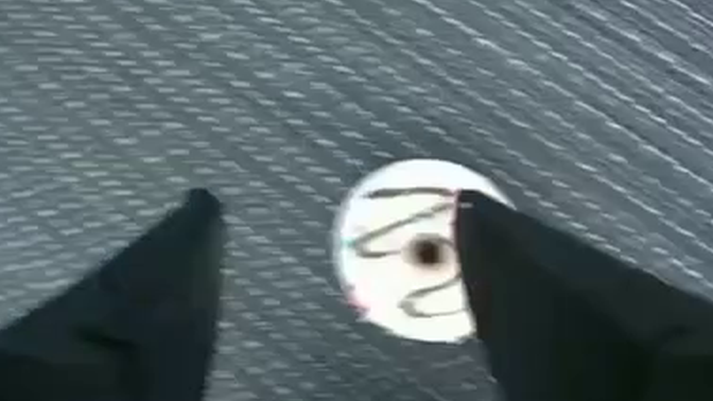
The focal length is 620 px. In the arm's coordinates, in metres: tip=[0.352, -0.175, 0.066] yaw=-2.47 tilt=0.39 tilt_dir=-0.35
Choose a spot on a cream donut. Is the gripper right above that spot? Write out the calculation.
Cream donut: pixel (411, 250)
Spot straight below the gripper: (369, 170)
Gap right in the image ~ 0.012 m
Gap up in the image ~ -0.021 m
Image right, in the arm's axes = (cos(yaw), sin(yaw)) = (cos(-2.47), sin(-2.47)) = (-0.783, -0.622)
Image up, in the arm's axes = (-sin(yaw), cos(yaw)) = (0.622, -0.783)
Move = gap right * image right + gap up * image up = 0.012 * (-0.783, -0.622) + (-0.021) * (0.622, -0.783) = (-0.022, 0.009) m
Target = tip + move = (0.352, -0.175) + (-0.022, 0.009) = (0.330, -0.166) m
Distance to move = sqrt((-0.022)**2 + 0.009**2) = 0.024 m
Lined up (within 0.02 m)? 0.024 >= 0.02, so no
